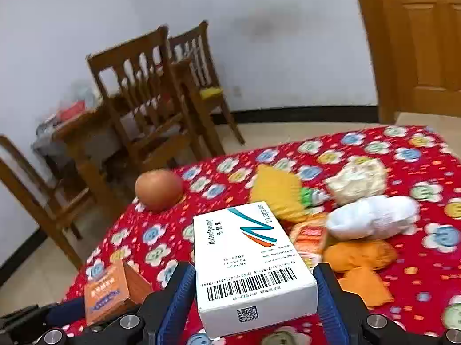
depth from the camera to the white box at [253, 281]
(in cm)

That's 10.6 centimetres.

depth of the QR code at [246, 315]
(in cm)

That's 10.0 centimetres.

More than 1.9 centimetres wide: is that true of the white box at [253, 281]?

yes

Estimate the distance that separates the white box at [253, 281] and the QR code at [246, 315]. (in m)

About 0.014 metres, straight-line.

